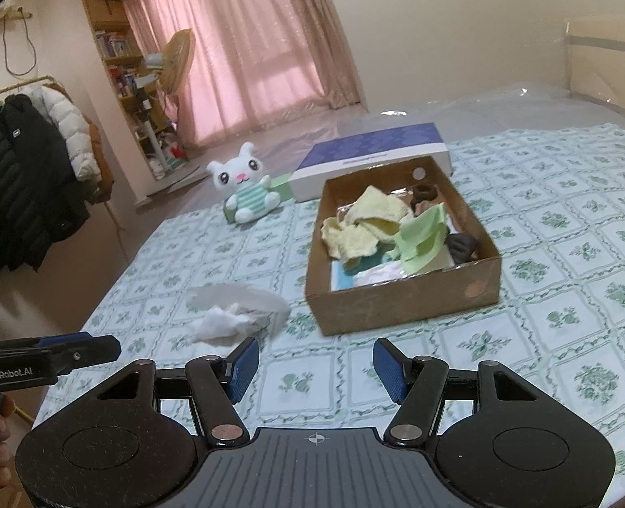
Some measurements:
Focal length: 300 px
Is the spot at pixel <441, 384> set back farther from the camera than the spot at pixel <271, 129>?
No

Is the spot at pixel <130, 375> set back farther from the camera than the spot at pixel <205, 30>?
No

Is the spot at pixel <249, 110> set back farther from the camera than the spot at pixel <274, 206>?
Yes

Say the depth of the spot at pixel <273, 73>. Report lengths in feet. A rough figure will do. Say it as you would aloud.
Six feet

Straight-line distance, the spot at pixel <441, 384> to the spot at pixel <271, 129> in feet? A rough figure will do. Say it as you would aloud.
Seven feet

